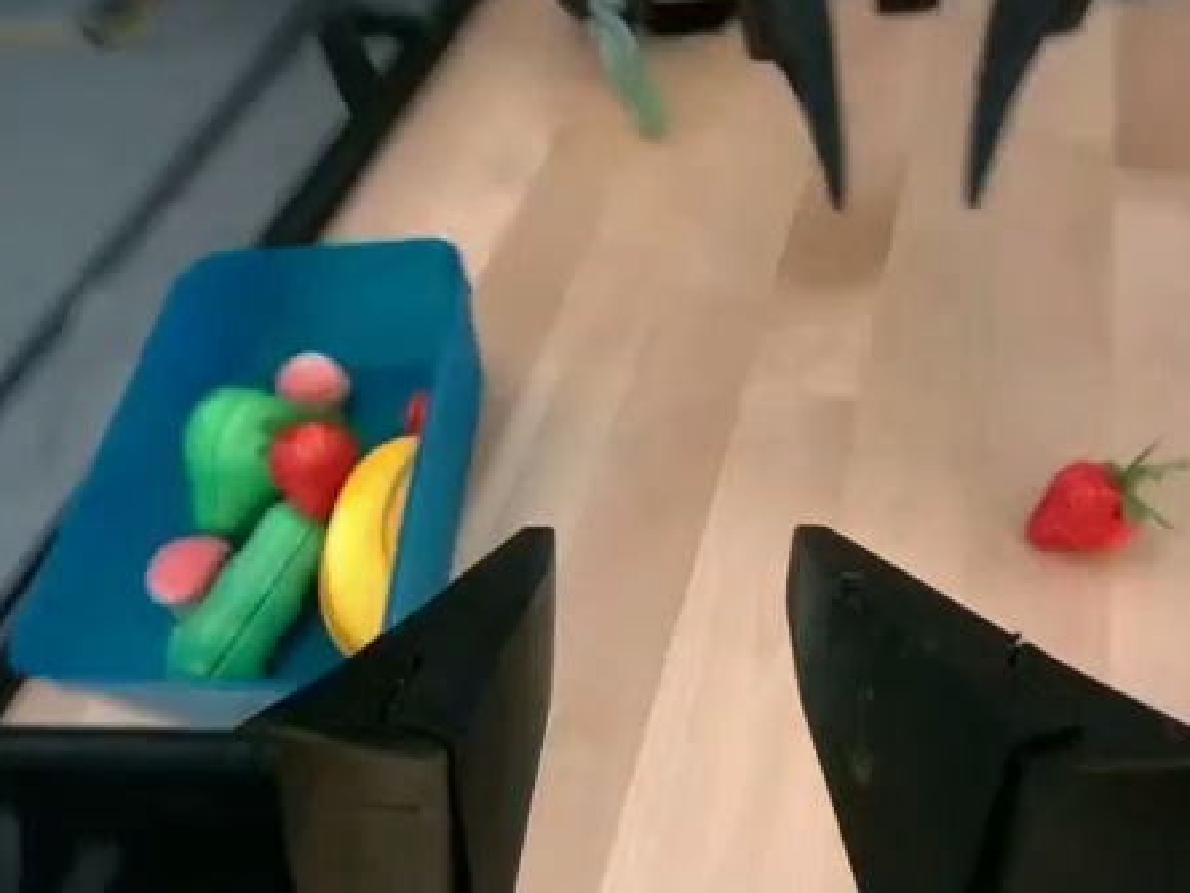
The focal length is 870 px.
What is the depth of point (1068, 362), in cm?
34.9
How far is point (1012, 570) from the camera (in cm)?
30.3
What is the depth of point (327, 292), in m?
0.373
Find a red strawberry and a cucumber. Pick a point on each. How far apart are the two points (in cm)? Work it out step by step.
Red strawberry: at (1089, 514), depth ≈ 29.0 cm
Cucumber: at (228, 637), depth ≈ 30.0 cm
Gap in the image plane ≈ 29.7 cm
Depth gap = 30.0 - 29.0 = 1.0 cm
Straight-line distance = √(gap in the image plane² + depth gap²) = √(29.7² + 1.0²) = 29.7 cm
